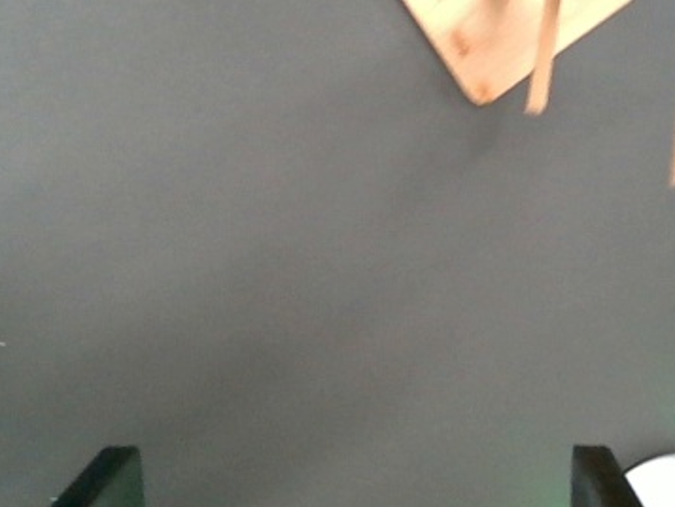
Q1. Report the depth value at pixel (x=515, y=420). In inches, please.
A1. Roughly 26.6 inches

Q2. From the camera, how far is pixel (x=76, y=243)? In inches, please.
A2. Roughly 23.4 inches

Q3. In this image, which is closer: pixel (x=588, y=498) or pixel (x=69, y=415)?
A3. Pixel (x=588, y=498)

